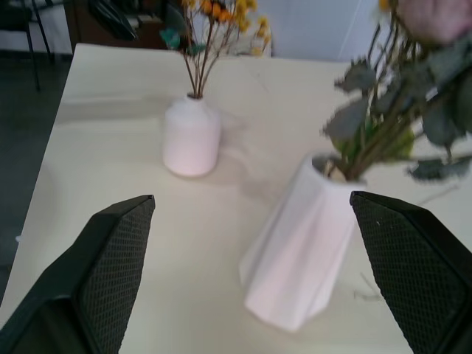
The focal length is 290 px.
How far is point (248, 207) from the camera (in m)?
0.33
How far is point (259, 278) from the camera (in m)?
0.22
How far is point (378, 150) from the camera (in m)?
0.16
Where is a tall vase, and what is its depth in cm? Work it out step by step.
Pixel: (302, 247)
Edges: (269, 219), (341, 263)
Apparent span = √((341 - 269)² + (263 - 219)²) = 84 px
Physical span ≈ 5.6 cm
Distance from the camera = focal length × physical span / apparent span = 290 × 5.6 / 84 = 19.3 cm
